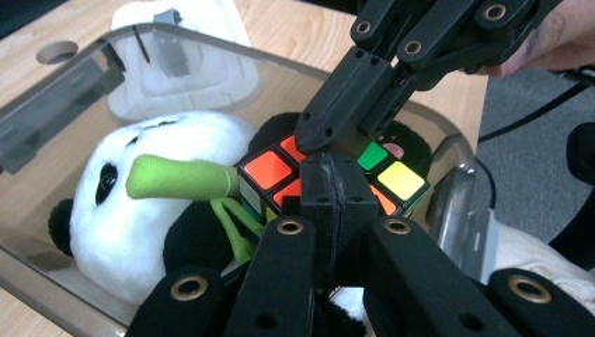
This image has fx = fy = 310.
the green stalk at pixel (174, 180) depth estimate: 0.125 meters
the spot at pixel (167, 34) depth (from camera): 0.210 meters
the spot at pixel (330, 134) distance to camera: 0.101 meters
farther from lens, the spot at pixel (536, 80) or the spot at pixel (91, 106): the spot at pixel (536, 80)
